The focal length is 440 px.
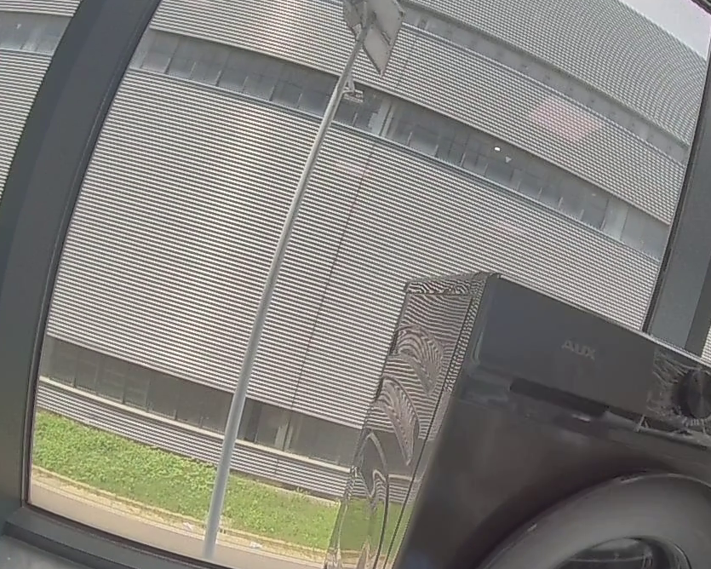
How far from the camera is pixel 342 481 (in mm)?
972

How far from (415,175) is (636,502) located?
0.801 meters

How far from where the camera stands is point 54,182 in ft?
2.910

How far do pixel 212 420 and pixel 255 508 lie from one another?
23.3cm

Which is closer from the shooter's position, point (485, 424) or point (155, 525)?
point (485, 424)

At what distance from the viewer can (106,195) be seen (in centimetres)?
98.1

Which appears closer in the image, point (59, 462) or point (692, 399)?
point (692, 399)

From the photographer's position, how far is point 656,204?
103.4cm

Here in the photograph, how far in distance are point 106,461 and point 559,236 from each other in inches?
48.16

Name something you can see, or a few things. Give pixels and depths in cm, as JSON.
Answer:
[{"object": "machine", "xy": [553, 476], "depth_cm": 40.7}]

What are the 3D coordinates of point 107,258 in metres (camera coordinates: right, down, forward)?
(-0.564, -0.072, 0.976)

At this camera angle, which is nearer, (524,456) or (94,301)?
(524,456)

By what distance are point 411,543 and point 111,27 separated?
1.120 m

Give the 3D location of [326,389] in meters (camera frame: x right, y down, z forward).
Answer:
(-0.068, 0.233, 0.979)

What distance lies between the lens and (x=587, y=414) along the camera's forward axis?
0.405 m

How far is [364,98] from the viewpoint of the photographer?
100.9cm

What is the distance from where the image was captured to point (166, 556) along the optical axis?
37.24 inches

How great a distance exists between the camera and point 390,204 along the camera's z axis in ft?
3.282
